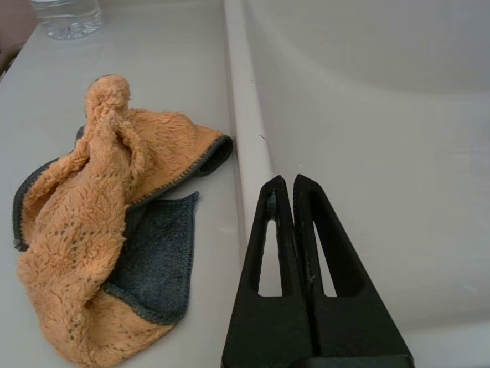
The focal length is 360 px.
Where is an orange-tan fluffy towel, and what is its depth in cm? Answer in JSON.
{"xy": [111, 240], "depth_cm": 17.7}
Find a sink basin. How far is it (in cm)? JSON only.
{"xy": [383, 86], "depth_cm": 37.6}
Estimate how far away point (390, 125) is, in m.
0.345
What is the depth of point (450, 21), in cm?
34.2
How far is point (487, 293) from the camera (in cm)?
23.4
